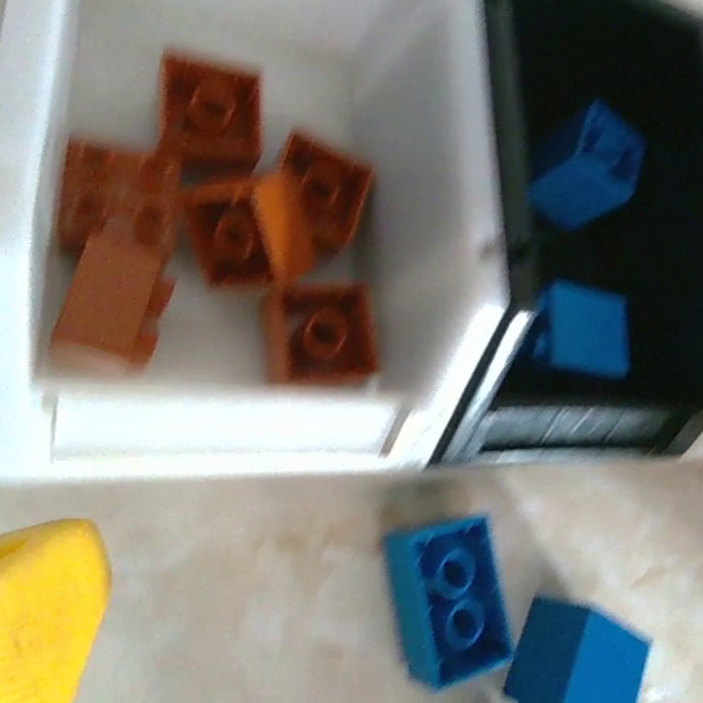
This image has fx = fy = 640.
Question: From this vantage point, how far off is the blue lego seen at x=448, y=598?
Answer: Approximately 20.6 cm.

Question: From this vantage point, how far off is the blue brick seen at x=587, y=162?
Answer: Approximately 25.6 cm.

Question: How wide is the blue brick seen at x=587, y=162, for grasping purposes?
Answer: Approximately 5.1 cm.

